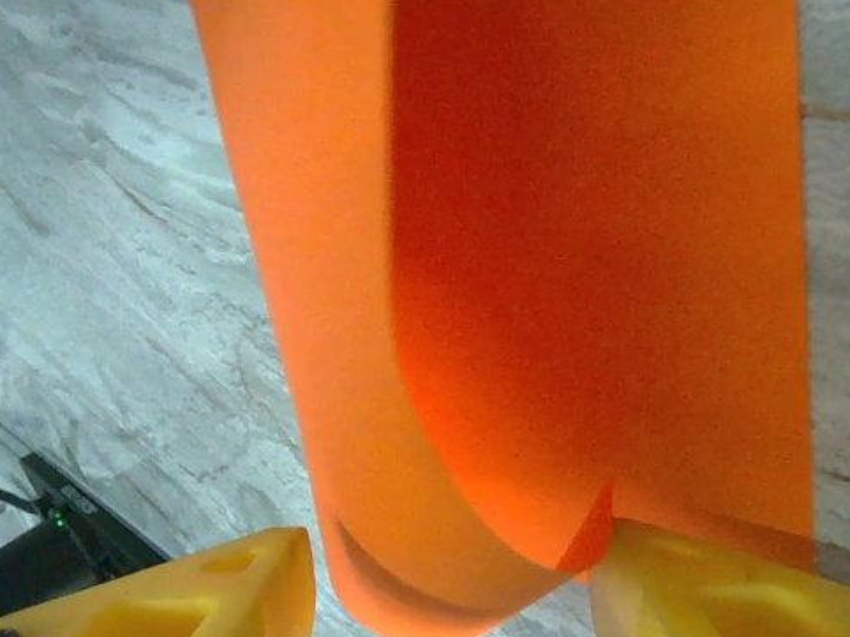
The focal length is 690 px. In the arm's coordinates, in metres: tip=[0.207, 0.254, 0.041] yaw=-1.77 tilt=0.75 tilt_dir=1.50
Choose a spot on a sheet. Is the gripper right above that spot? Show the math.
Sheet: at (584, 189)
Going straight down, the gripper lands at: (543, 471)
Error right in the image ≈ 0.002 m
Error up in the image ≈ 0.045 m
Image right, in the arm's axes = (cos(yaw), sin(yaw)) = (cos(-1.77), sin(-1.77)) = (-0.198, -0.980)
Image up, in the arm's axes = (-sin(yaw), cos(yaw)) = (0.980, -0.198)
Move = error right × image right + error up × image up = 0.002 × (-0.198, -0.980) + 0.045 × (0.980, -0.198) = (0.044, -0.011) m
Target = tip + move = (0.207, 0.254) + (0.044, -0.011) = (0.251, 0.243) m
Distance to move = √(0.044² + (-0.011)²) = 0.045 m
Lined up (within 0.02 m)? 0.045 ≥ 0.02, so no
